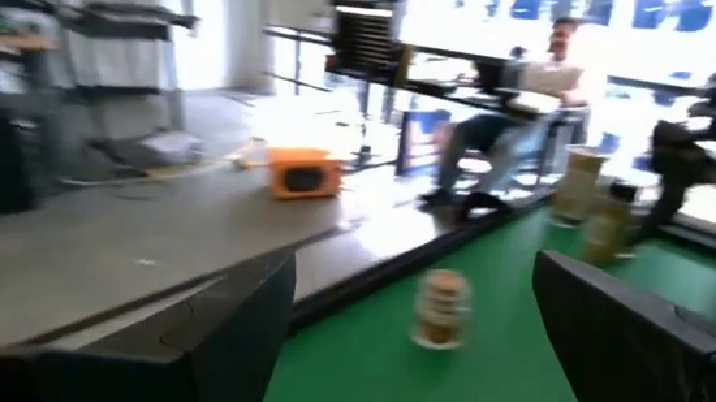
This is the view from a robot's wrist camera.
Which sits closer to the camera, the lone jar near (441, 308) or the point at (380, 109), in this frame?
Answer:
The lone jar near (441, 308).
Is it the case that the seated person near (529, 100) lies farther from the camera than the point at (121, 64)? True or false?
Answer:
False.
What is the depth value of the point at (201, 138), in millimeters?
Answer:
About 3304mm.
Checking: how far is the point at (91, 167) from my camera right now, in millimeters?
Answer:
About 2631mm.
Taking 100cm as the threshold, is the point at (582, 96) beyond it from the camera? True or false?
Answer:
True.
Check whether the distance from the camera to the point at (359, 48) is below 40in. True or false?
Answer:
False.
